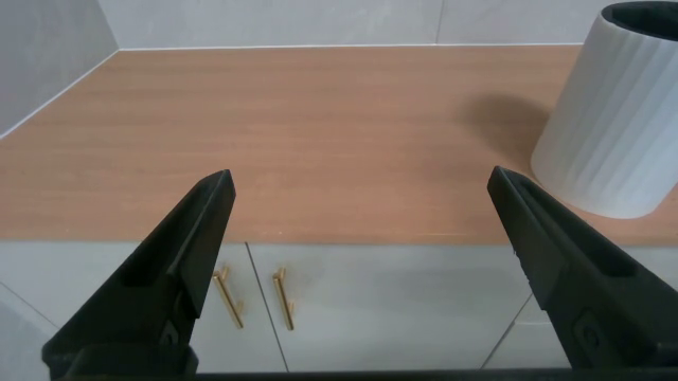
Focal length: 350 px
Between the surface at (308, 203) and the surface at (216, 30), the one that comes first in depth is the surface at (308, 203).
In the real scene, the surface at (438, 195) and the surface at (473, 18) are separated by 21.5 in, point to point.
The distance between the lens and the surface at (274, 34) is 31.2 in.
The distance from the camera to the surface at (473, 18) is 29.9 in.
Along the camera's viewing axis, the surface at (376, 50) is 30.8 in out.
